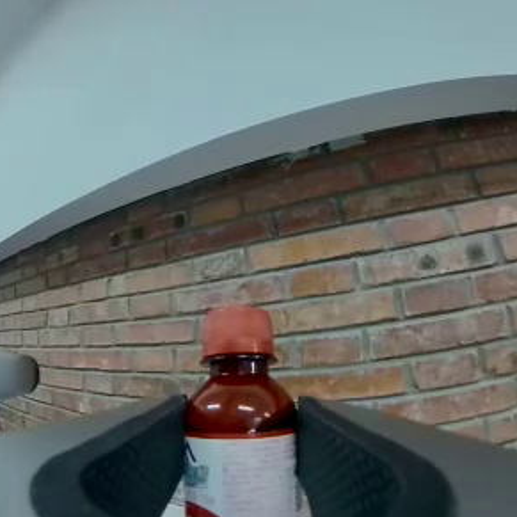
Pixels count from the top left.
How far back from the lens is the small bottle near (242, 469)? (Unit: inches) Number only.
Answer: 3.3
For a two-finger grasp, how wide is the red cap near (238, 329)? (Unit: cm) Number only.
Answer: 1.9
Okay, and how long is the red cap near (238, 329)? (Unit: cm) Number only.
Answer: 2.7
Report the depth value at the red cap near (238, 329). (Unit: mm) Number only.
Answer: 103
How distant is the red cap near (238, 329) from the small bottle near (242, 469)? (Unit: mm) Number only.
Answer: 52
